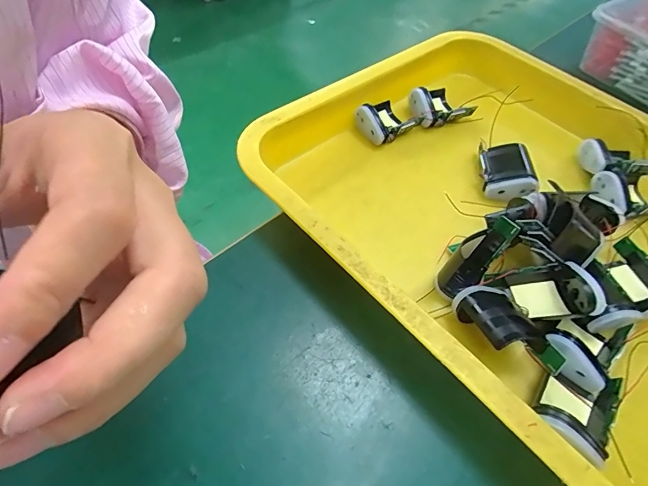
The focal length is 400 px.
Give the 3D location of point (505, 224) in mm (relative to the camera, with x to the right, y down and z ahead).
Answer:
(101, -11, 233)

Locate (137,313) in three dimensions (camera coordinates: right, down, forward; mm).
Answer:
(-45, 17, 94)

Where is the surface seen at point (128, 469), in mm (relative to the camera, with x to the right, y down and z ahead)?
(-89, 103, 181)

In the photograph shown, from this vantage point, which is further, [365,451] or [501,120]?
[501,120]

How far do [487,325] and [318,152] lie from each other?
0.585 feet

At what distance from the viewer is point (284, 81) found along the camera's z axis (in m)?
1.88

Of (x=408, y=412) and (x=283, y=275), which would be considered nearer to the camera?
(x=408, y=412)

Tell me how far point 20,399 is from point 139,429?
126 millimetres

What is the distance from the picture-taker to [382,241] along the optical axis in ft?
0.95

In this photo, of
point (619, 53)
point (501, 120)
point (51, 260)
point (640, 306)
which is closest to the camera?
point (51, 260)

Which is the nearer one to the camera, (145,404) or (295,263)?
(145,404)

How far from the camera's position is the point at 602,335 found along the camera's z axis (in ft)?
0.83

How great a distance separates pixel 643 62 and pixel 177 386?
1.604 feet

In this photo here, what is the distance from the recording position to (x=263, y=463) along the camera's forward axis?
19.5 centimetres

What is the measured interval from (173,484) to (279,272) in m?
0.12

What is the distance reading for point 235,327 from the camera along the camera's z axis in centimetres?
23.2

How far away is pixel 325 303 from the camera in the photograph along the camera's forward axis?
0.25 metres

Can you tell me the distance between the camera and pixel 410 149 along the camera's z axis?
1.083 feet

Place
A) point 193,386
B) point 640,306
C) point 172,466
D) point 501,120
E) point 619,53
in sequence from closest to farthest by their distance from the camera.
1. point 172,466
2. point 193,386
3. point 640,306
4. point 501,120
5. point 619,53

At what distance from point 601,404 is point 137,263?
9.71 inches

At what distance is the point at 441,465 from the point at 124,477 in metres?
0.15

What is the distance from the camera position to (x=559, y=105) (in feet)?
1.26

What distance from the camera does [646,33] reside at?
15.22 inches
